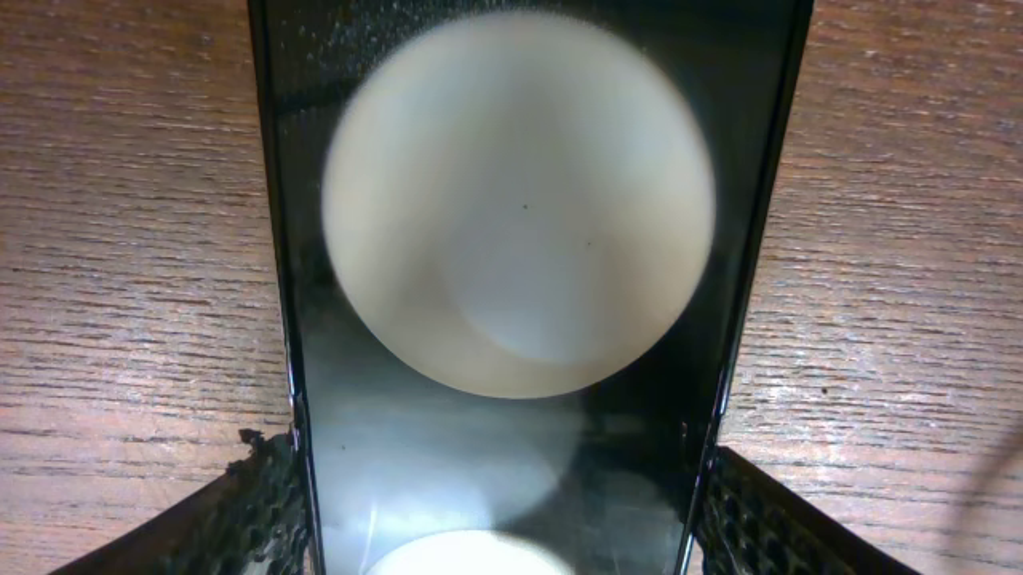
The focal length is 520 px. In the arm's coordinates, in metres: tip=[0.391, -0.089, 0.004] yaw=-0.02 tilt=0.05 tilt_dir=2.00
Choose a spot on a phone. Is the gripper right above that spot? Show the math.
Phone: pixel (520, 240)
Going straight down, the gripper lands at: (507, 471)
Offset right in the picture ≈ 0.001 m
Offset up in the picture ≈ 0.045 m
Picture right, in the arm's axes = (cos(yaw), sin(yaw)) = (cos(-0.02), sin(-0.02)) = (1.000, -0.020)
Picture up, in the arm's axes = (-sin(yaw), cos(yaw)) = (0.020, 1.000)
Move = offset right × picture right + offset up × picture up = 0.001 × (1.000, -0.020) + 0.045 × (0.020, 1.000) = (0.002, 0.045) m
Goal = tip + move = (0.391, -0.089) + (0.002, 0.045) = (0.393, -0.044) m
Length of the move = √(0.002² + 0.045²) = 0.045 m
Lined up (within 0.02 m)? 0.045 ≥ 0.02, so no
